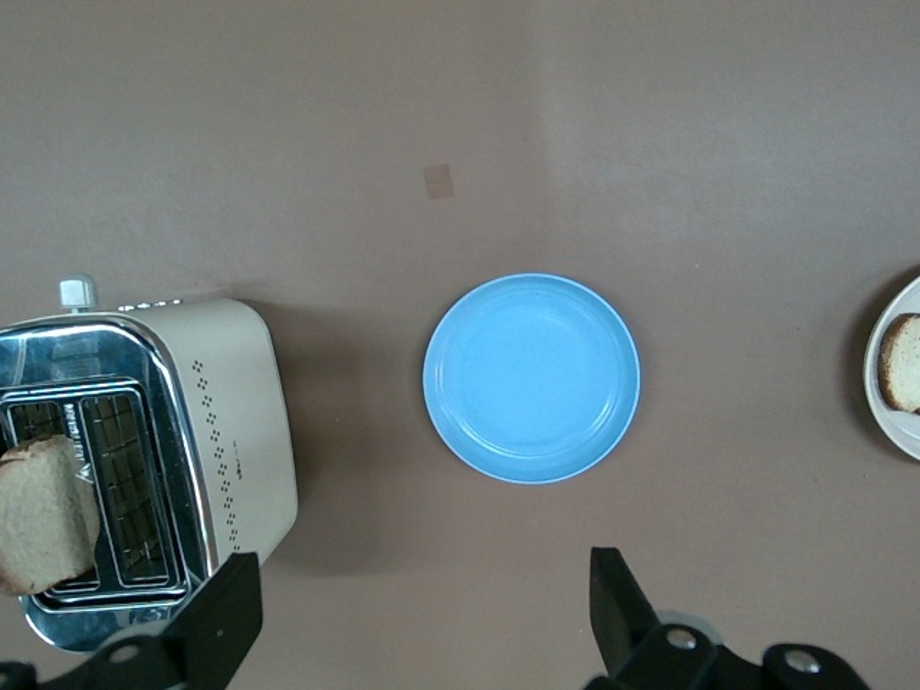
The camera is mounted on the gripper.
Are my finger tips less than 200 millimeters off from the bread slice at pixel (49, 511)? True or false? False.
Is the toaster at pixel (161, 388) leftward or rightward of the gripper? Left.
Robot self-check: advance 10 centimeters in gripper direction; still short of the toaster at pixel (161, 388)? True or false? True.
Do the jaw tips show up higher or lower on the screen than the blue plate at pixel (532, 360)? Lower.
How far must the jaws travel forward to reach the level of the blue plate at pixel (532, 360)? Approximately 36.5 centimeters.
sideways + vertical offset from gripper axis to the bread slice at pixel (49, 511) 27.6 centimeters left; 6.7 centimeters down.
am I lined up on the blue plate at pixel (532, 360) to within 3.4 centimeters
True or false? False.
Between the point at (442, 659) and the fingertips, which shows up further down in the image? The point at (442, 659).
